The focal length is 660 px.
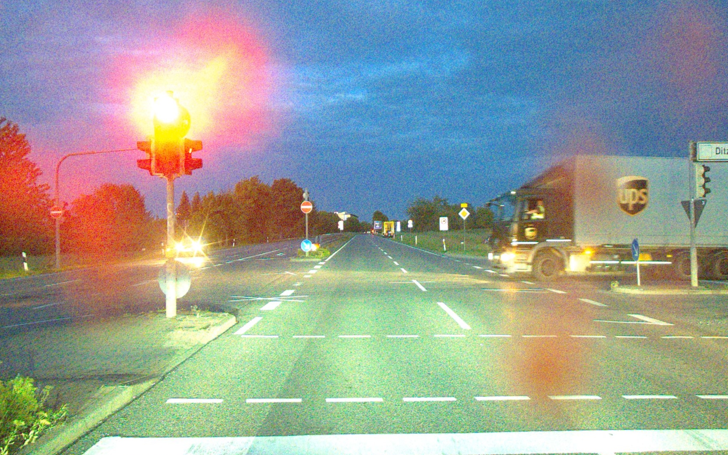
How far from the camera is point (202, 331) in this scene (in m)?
9.57

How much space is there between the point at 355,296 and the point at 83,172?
2446 centimetres

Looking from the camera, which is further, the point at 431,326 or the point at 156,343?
the point at 431,326

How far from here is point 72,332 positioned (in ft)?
31.1

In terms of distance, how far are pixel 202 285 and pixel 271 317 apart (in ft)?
28.3

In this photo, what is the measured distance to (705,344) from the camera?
30.5 ft

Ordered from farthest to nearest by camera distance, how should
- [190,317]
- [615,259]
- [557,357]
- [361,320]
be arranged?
[615,259] > [361,320] > [190,317] > [557,357]

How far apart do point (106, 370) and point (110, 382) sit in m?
1.02

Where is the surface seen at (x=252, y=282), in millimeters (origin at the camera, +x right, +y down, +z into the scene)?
(-3517, 1631, 20961)

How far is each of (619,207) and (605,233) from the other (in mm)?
948

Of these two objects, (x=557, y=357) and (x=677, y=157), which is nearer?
(x=557, y=357)

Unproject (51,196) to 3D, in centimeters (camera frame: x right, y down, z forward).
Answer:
(-1896, -176, 4057)

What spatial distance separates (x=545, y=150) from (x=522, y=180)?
1.19 meters

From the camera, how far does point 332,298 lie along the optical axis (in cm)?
1541

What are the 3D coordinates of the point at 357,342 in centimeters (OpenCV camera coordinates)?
(-9, 153, 925)

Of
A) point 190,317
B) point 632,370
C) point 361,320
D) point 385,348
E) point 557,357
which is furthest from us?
point 361,320

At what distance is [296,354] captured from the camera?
8.35 metres

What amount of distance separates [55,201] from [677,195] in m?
33.5

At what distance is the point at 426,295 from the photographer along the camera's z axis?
16.1m

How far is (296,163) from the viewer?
34.9 m

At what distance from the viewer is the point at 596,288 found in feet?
61.0

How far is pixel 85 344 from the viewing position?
8864 millimetres
